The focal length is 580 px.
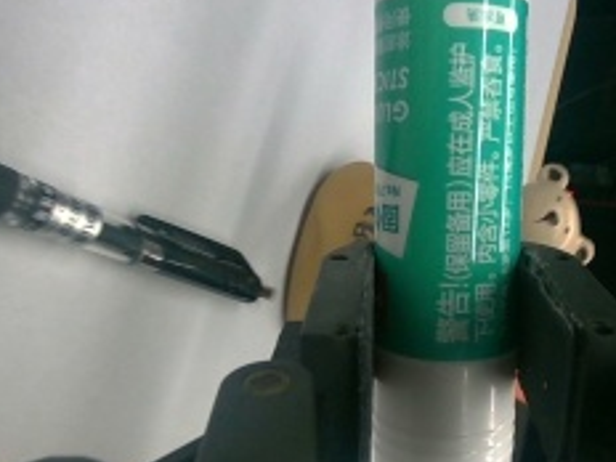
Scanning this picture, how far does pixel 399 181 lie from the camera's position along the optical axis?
0.080m

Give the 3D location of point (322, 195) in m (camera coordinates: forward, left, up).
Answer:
(0.223, -0.006, 0.014)

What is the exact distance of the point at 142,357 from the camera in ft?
0.582

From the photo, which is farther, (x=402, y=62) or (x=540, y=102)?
(x=540, y=102)

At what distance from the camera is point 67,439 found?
6.36 inches

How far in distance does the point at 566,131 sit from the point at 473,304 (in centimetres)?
158.9

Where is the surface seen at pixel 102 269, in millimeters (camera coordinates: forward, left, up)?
(164, 54, -11)

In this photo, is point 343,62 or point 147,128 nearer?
point 147,128

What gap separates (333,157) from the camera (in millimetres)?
240

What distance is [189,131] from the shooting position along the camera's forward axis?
7.11 inches

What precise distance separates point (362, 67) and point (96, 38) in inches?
4.79

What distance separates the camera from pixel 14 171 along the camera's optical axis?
0.443 feet

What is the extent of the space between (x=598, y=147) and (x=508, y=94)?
5.146 feet

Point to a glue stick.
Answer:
(450, 205)

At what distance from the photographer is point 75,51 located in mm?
151

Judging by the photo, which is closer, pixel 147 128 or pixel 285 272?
pixel 147 128

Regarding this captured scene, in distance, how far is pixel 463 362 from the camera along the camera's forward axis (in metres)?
0.080
